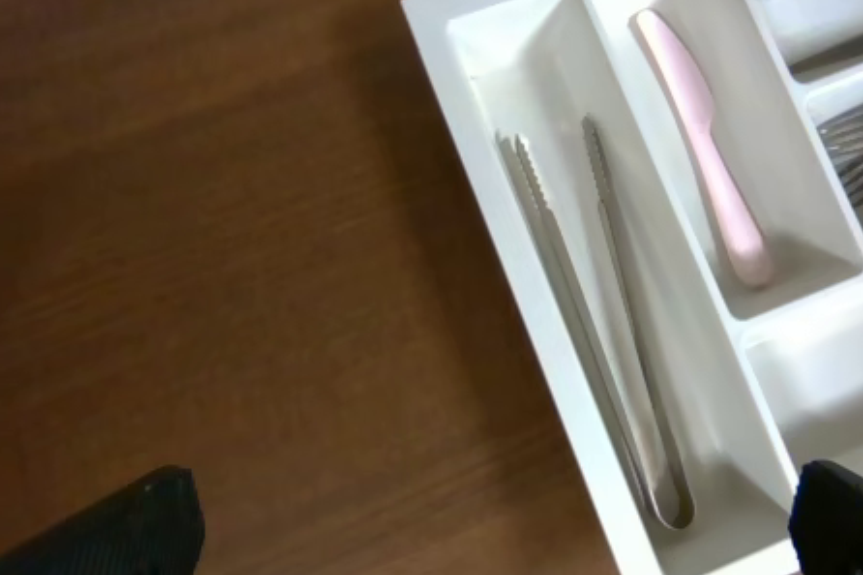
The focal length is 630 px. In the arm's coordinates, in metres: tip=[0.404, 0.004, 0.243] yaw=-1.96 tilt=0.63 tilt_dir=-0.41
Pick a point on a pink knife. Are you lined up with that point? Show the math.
Pink knife: pixel (682, 80)
Where the gripper would land if it went straight down: (492, 416)
Error right in the picture ≈ 0.110 m
Error up in the picture ≈ 0.195 m
Picture right, in the arm's axes = (cos(yaw), sin(yaw)) = (cos(-1.96), sin(-1.96)) = (-0.379, -0.925)
Picture up, in the arm's axes = (-sin(yaw), cos(yaw)) = (0.925, -0.379)
Move = error right * picture right + error up * picture up = 0.110 * (-0.379, -0.925) + 0.195 * (0.925, -0.379) = (0.139, -0.176) m
New position = tip + move = (0.404, 0.004) + (0.139, -0.176) = (0.543, -0.172) m
Distance to move = sqrt(0.139^2 + (-0.176)^2) = 0.224 m
Lined up (within 0.02 m)? 0.224 >= 0.02, so no
